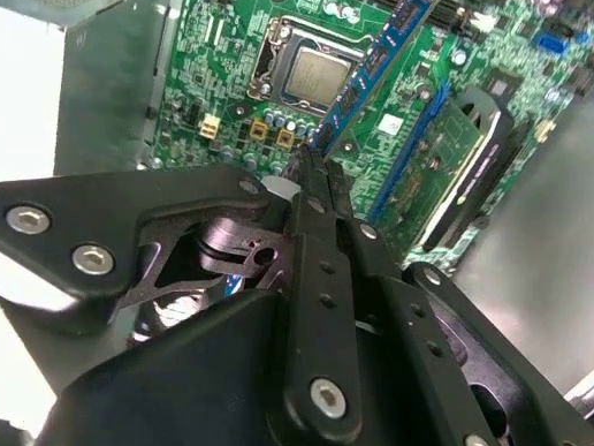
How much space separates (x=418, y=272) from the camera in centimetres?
12.4

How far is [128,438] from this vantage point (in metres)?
0.055

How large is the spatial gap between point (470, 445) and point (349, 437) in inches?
0.80

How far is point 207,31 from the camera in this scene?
263 millimetres

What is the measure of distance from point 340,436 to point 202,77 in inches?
10.03

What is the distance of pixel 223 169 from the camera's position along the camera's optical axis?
0.118 metres

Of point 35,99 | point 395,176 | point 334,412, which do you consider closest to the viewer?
point 334,412

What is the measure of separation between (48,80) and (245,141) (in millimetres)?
172

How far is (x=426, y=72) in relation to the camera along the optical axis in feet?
0.905

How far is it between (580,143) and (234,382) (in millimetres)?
284

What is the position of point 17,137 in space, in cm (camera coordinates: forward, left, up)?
(14.7, 9.3, 2.8)

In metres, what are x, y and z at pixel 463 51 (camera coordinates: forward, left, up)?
(0.270, -0.099, 0.102)

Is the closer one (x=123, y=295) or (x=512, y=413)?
(x=123, y=295)

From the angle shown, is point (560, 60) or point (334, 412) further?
point (560, 60)

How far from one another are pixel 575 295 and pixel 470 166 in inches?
3.79

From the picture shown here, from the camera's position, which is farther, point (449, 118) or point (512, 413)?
point (449, 118)

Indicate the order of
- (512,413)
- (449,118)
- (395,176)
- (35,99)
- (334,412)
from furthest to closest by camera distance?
(395,176), (449,118), (35,99), (512,413), (334,412)

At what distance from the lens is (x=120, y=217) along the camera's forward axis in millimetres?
84

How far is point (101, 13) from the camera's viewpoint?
154 mm

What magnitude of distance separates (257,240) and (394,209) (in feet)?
0.645

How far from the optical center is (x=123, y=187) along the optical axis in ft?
0.301

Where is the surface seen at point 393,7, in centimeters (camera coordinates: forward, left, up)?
(25.5, -5.5, 12.3)

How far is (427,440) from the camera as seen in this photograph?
7.2 cm
